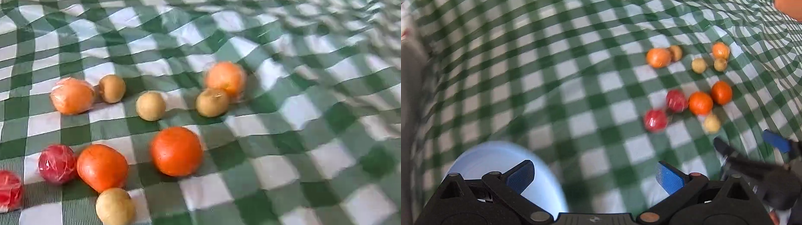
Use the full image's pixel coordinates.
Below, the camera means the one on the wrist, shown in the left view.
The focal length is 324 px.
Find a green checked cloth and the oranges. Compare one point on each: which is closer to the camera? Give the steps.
Green checked cloth: pixel (302, 143), depth ≈ 26.1 cm
Oranges: pixel (176, 152), depth ≈ 22.8 cm
Depths: 22.8 < 26.1
Closer to the camera: oranges
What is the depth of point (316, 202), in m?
0.21
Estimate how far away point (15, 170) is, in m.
0.24
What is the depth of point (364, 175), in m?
0.22
